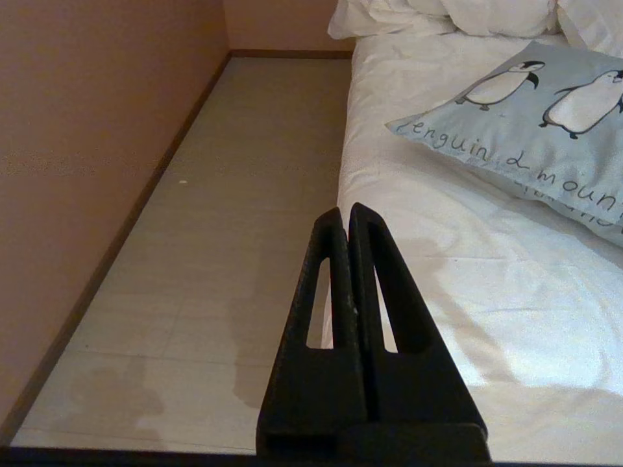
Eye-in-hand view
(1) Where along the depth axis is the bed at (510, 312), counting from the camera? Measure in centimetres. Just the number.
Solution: 47.0
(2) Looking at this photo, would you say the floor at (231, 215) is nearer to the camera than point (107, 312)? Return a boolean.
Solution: false
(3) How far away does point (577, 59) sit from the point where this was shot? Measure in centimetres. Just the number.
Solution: 58.5
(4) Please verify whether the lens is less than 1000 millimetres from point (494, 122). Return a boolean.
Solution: true
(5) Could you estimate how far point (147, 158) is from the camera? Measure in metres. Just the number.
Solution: 1.494
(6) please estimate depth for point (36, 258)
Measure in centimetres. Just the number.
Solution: 99.0
